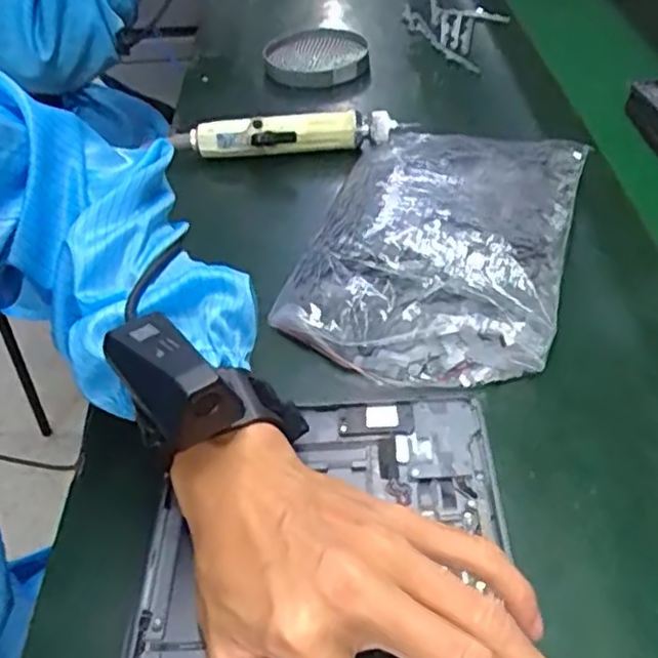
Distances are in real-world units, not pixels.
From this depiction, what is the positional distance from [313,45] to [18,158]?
49.2 cm

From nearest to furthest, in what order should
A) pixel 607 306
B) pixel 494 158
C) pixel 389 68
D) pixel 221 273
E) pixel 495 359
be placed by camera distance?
pixel 221 273 < pixel 495 359 < pixel 607 306 < pixel 494 158 < pixel 389 68

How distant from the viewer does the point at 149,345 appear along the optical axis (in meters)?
0.299

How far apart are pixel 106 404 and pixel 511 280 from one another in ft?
0.887

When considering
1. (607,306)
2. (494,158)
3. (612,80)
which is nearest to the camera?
(607,306)

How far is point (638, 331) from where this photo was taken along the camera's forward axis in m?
0.462

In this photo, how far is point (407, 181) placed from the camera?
0.533 meters

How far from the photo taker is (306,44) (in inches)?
29.86

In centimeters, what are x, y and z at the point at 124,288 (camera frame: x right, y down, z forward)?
(-10.4, -2.1, 35.2)

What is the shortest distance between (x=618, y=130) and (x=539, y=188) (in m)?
0.195

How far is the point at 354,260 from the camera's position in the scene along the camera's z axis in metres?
0.473

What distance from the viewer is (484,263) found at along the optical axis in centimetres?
47.2

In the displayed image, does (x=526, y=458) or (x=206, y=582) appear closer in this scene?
(x=206, y=582)

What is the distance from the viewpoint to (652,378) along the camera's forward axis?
0.429 meters

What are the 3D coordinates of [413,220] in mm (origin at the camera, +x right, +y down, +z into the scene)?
(61, -79, 502)

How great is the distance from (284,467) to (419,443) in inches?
3.53

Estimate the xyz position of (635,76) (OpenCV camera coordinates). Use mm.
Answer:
(303, -249, 681)

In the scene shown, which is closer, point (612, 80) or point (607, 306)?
point (607, 306)

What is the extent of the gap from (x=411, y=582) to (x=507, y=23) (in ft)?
2.436

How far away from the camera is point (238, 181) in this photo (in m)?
0.640

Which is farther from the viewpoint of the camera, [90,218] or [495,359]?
[495,359]

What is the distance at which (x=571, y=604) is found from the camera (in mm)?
326

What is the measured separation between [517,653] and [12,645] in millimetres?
319
